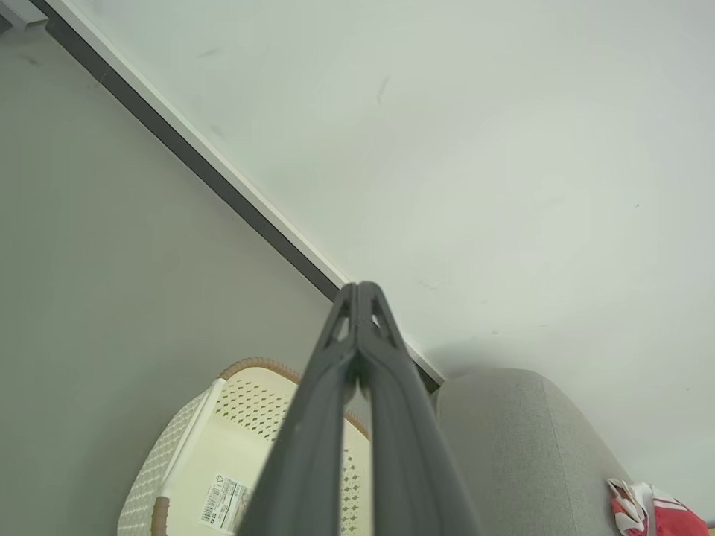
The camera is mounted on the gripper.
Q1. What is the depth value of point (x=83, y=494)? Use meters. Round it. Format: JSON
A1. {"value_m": 0.35}

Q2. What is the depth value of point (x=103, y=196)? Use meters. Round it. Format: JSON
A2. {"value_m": 0.51}

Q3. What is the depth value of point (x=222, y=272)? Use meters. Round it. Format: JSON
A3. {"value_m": 0.61}

